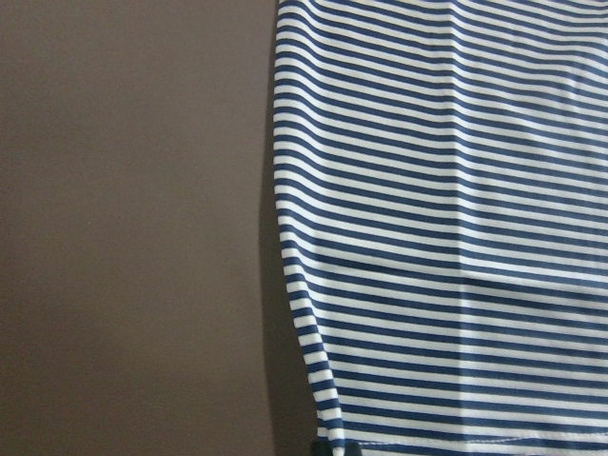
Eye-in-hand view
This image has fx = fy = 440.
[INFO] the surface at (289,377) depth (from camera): 17.0 cm.
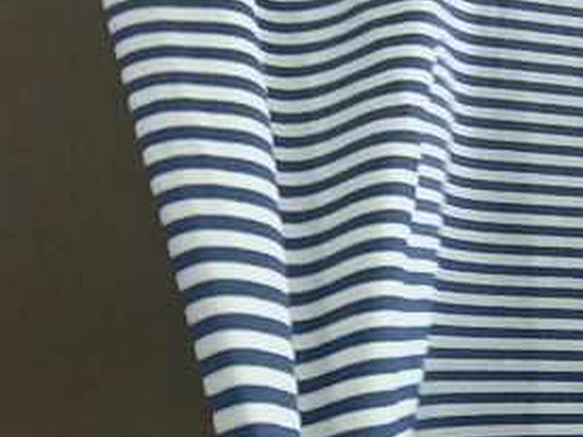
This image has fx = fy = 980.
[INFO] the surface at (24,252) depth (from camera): 25.2 cm.
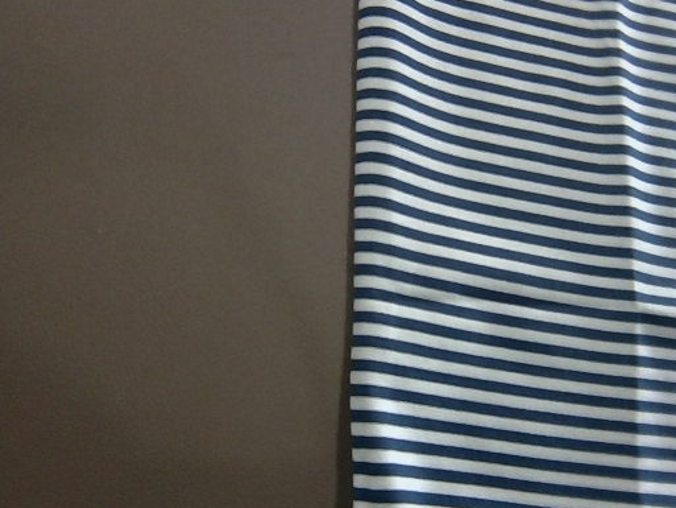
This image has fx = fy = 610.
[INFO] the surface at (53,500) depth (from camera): 14.9 cm.
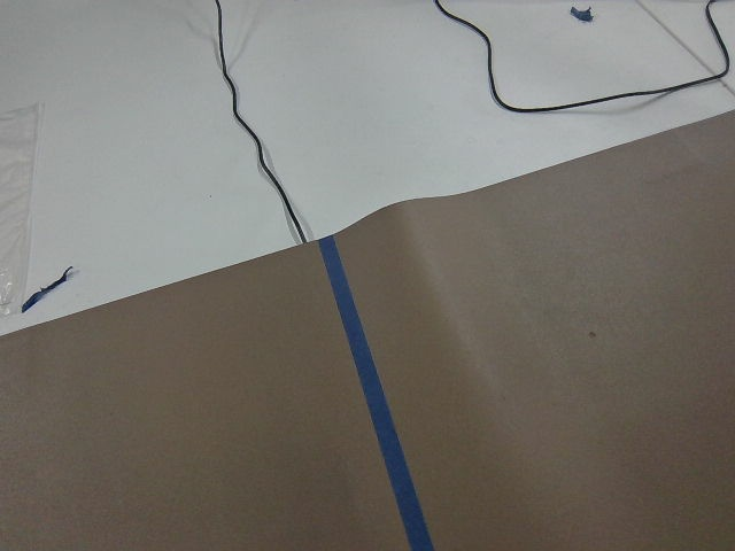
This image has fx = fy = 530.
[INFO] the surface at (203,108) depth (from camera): 59.1 cm.
